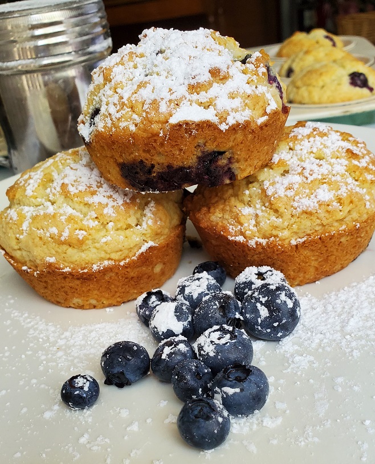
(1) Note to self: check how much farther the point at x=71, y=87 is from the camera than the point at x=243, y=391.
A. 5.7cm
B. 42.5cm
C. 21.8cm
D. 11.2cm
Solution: D
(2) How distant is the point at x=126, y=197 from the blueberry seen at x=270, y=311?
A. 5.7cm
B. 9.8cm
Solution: A
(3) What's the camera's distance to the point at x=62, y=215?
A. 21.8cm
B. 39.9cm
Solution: A
